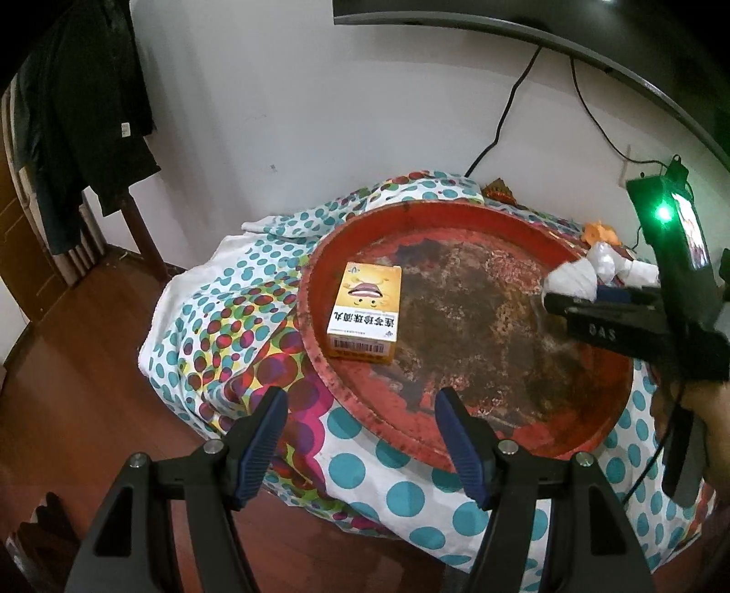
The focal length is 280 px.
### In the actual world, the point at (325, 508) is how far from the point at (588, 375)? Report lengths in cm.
29.2 centimetres

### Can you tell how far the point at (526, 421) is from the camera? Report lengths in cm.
17.6 centimetres

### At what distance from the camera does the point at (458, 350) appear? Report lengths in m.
0.224 metres

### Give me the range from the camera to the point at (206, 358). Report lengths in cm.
35.8 centimetres

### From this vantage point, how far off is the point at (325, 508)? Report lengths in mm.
238 millimetres

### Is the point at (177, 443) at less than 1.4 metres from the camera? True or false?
true

